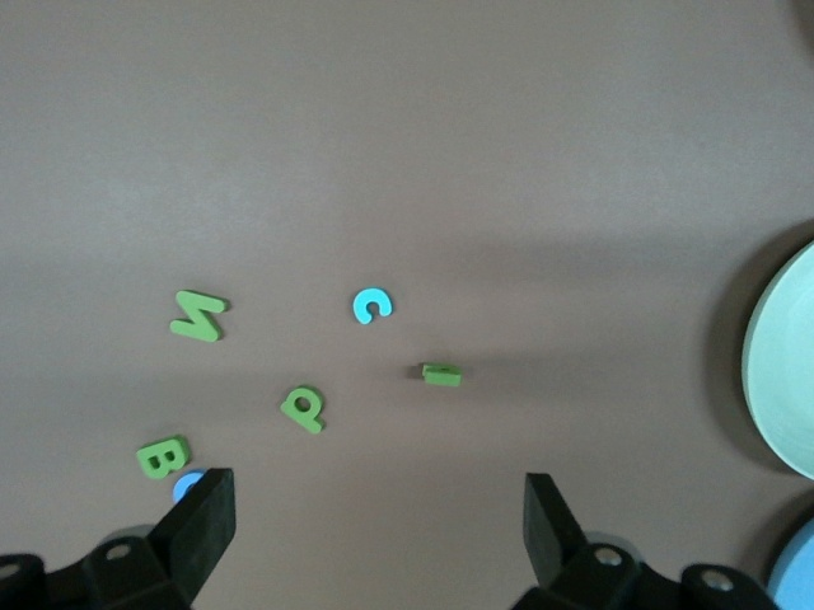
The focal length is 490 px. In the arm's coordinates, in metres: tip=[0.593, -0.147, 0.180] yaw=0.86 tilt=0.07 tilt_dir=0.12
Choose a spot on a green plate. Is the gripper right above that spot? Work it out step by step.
Green plate: at (779, 346)
Where the gripper would land: (382, 363)
Gap right in the picture ≈ 0.285 m
Gap up in the picture ≈ 0.004 m
Picture right, in the arm's axes = (cos(yaw), sin(yaw)) = (cos(0.86), sin(0.86)) = (0.652, 0.758)
Picture up, in the arm's axes = (-sin(yaw), cos(yaw)) = (-0.758, 0.652)
Move = gap right · picture right + gap up · picture up = 0.285 · (0.652, 0.758) + 0.004 · (-0.758, 0.652) = (0.183, 0.219) m
New position = tip + move = (0.593, -0.147) + (0.183, 0.219) = (0.776, 0.072) m
Length of the move = √(0.183² + 0.219²) = 0.285 m
Lined up (within 0.02 m)? 0.285 ≥ 0.02, so no
